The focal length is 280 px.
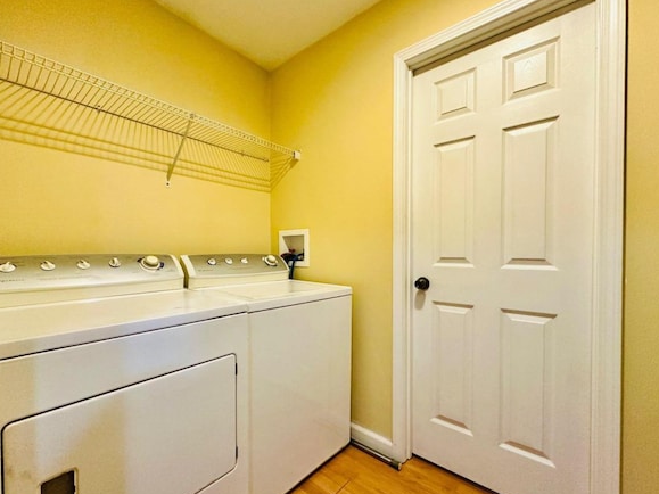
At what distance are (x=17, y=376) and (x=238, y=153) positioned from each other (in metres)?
1.63

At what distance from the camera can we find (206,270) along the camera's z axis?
1.44 m

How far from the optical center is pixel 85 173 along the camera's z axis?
4.23 feet

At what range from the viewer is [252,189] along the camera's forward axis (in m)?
2.01

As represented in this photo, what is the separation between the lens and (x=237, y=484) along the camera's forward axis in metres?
0.99

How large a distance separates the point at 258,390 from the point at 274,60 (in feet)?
6.86

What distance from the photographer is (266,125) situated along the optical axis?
2114 mm

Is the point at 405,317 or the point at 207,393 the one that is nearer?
the point at 207,393

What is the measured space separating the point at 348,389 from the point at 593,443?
3.20 feet

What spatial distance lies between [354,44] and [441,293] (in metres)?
1.46

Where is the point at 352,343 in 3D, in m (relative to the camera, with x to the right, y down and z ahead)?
(0.13, 0.56, 1.63)

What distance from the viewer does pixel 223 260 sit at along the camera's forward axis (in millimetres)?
1557

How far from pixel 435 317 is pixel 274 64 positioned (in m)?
2.00

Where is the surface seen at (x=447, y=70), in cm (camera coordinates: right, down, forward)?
(56, -84, 140)

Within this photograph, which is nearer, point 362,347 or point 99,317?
point 99,317

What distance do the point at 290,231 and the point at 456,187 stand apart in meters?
1.07

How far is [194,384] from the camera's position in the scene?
0.87 m

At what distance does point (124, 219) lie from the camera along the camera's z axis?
1.40m

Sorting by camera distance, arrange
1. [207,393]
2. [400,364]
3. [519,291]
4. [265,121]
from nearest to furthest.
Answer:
[207,393], [519,291], [400,364], [265,121]

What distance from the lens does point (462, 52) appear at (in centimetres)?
136

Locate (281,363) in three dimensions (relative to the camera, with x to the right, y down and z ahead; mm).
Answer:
(-204, 490, 1162)

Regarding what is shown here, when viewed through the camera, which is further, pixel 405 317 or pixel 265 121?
pixel 265 121

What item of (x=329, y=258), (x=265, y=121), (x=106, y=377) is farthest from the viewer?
(x=265, y=121)
